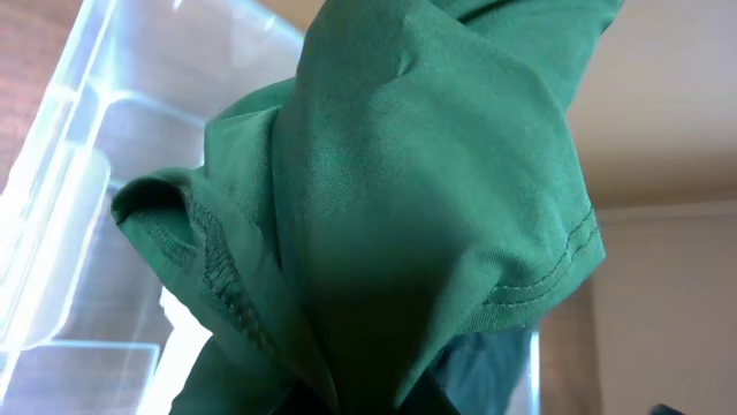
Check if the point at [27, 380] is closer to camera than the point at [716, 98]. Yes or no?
yes
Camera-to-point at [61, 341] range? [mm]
~226 millimetres
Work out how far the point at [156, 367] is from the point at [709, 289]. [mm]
~890 millimetres
